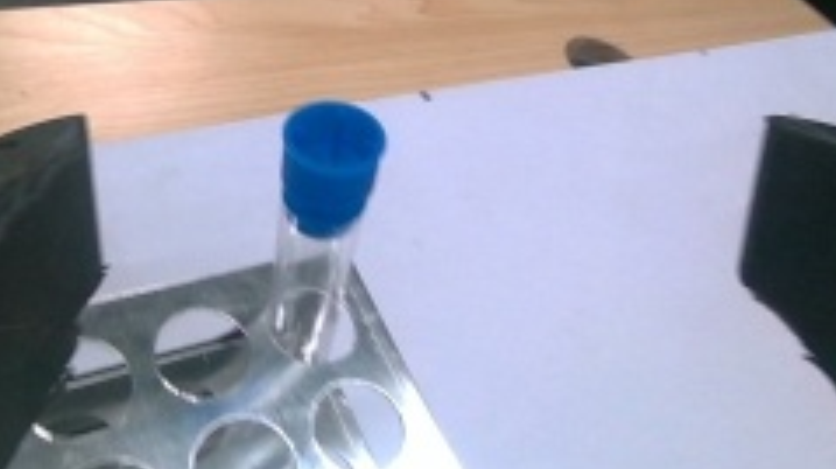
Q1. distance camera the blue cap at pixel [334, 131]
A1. 12.3 centimeters

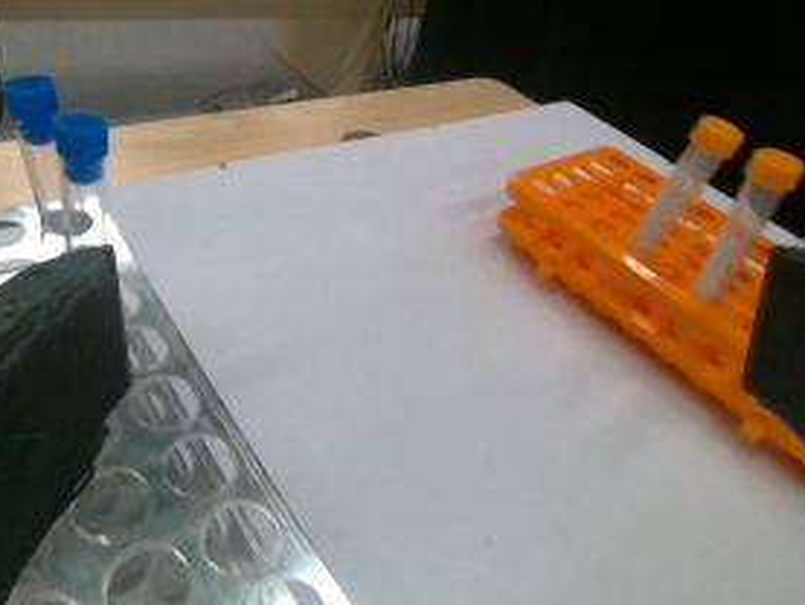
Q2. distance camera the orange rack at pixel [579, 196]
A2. 39.3 centimeters

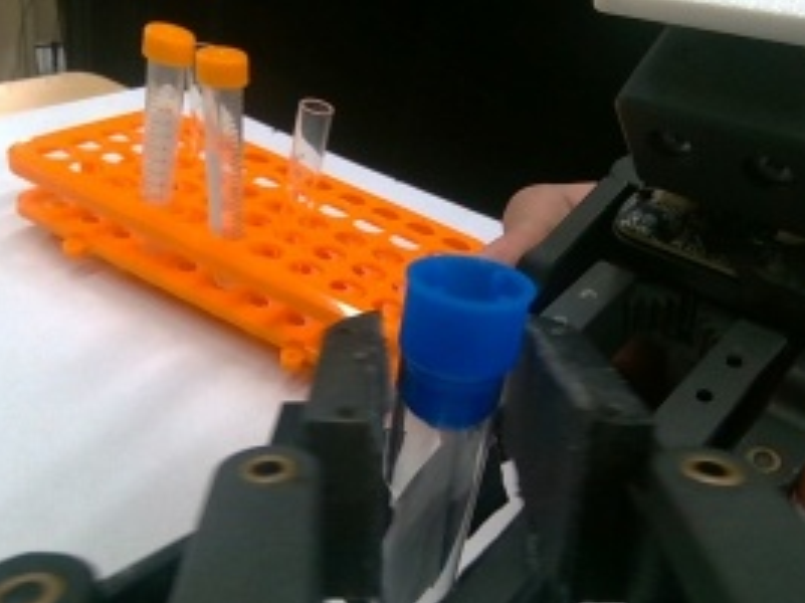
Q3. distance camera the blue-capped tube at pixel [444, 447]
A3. 8.9 centimeters

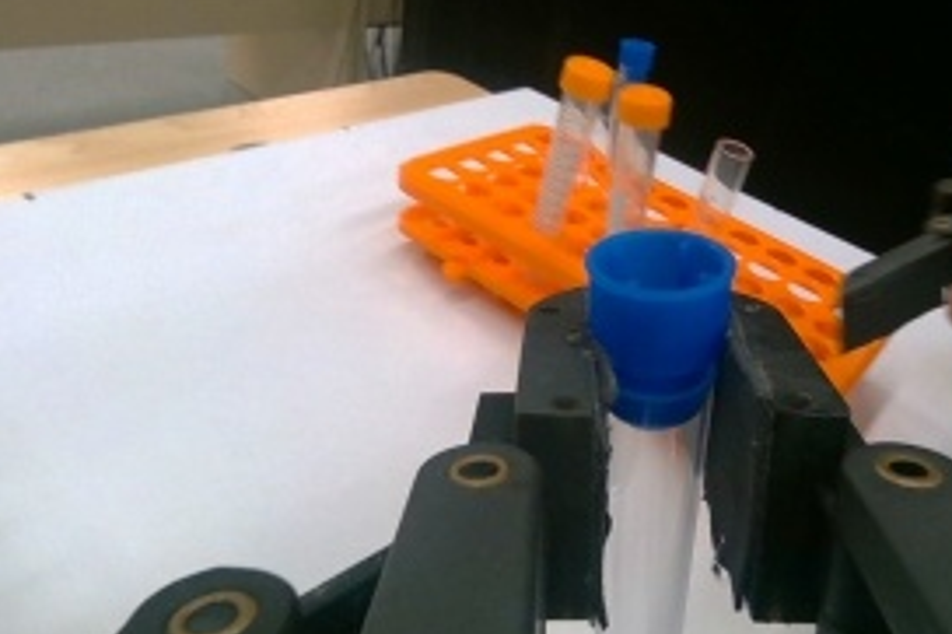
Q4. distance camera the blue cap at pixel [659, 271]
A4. 10.5 centimeters

